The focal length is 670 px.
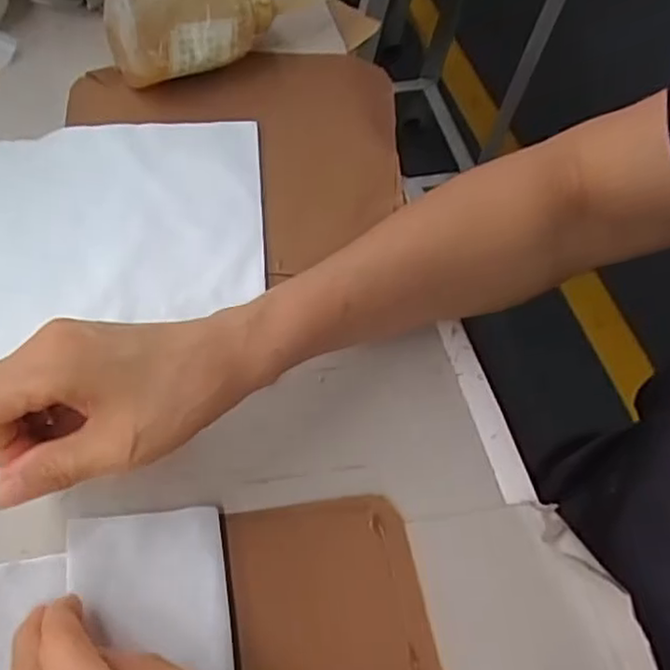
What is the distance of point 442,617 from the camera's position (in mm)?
314

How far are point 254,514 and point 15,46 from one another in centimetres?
38.6

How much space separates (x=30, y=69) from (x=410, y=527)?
1.362 ft

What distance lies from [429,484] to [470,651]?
7.4cm

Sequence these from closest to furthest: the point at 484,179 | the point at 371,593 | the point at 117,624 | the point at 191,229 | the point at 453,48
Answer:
the point at 117,624, the point at 371,593, the point at 484,179, the point at 191,229, the point at 453,48

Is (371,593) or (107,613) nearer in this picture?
(107,613)

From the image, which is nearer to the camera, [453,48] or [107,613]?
[107,613]

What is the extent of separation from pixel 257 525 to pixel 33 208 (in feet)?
0.77

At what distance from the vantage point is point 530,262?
37.2 centimetres

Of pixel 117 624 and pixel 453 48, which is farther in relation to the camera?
pixel 453 48

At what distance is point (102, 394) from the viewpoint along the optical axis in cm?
25.0

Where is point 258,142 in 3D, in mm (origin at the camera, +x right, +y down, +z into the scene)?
(-53, -129, 445)

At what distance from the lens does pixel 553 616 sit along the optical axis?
319 mm

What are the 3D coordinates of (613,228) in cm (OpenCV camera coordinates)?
(13.8, -5.5, 37.5)

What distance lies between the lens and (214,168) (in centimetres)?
42.8

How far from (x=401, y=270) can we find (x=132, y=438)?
0.15 m

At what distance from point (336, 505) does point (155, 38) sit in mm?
317

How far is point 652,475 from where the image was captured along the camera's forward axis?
34.0 centimetres

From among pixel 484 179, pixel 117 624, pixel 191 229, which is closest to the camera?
pixel 117 624

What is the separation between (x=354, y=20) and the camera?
53.3 cm

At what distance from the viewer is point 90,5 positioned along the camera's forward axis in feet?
1.63

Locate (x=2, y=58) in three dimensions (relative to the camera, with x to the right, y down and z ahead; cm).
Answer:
(-24.5, -20.6, 45.7)

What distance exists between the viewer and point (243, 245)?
40.6 centimetres
